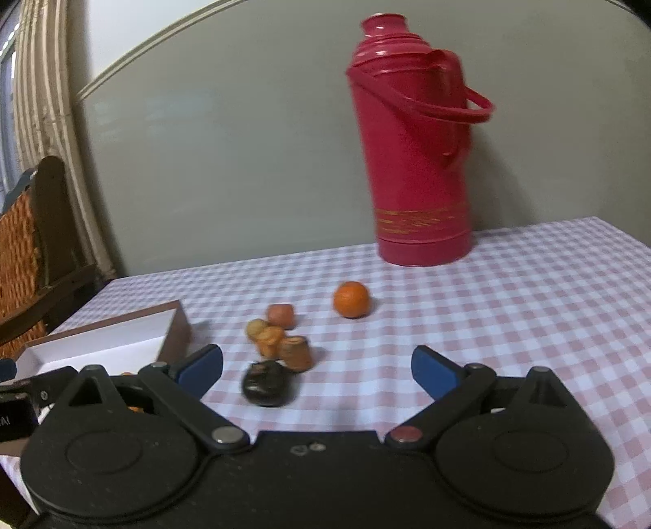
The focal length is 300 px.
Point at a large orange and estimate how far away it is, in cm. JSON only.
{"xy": [351, 300], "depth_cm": 31.5}
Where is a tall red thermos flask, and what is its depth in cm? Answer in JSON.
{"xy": [410, 90], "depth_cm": 31.1}
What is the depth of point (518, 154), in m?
0.42
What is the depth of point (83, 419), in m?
0.05
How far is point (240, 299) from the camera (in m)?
0.43
